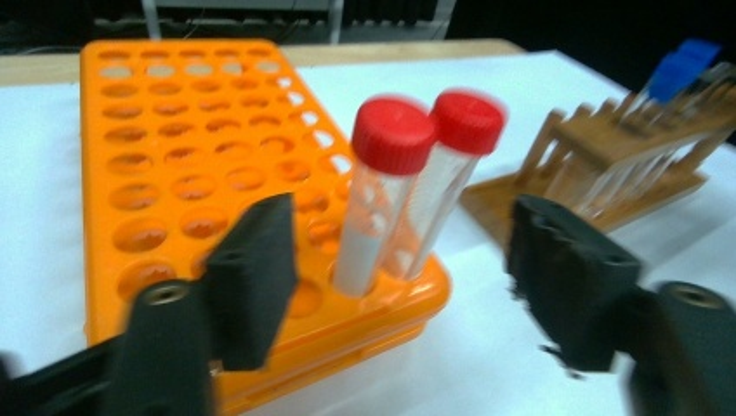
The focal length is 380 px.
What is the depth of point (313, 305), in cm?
13.4
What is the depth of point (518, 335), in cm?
19.6
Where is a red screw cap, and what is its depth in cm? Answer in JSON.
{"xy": [394, 136], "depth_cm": 8.9}
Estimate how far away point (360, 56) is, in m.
0.47
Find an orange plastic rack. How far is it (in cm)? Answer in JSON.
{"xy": [210, 134], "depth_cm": 19.3}
